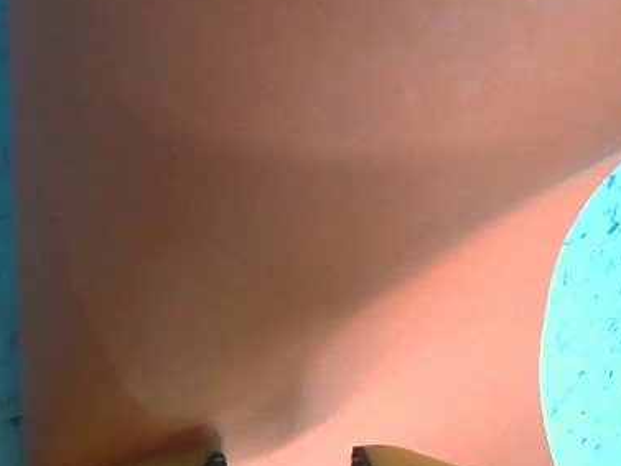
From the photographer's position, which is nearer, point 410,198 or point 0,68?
point 0,68

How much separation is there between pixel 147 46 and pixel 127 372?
0.038m

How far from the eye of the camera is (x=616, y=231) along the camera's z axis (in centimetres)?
12.8

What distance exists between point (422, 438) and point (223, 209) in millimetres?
68

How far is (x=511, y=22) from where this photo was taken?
8.8 centimetres

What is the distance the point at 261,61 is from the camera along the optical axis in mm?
70

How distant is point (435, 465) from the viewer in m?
0.082

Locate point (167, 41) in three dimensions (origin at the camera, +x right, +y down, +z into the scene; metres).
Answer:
(-0.014, -0.019, 0.063)

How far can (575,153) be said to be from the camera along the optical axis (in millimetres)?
110

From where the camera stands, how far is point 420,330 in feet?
0.344

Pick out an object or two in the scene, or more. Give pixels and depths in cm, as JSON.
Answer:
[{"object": "orange paper", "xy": [292, 91], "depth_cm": 7.3}]

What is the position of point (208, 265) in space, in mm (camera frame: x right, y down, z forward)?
(-12, 4, 76)

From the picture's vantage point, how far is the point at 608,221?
126mm

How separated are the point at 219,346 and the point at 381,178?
31 millimetres

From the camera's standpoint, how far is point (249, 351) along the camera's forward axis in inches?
3.37
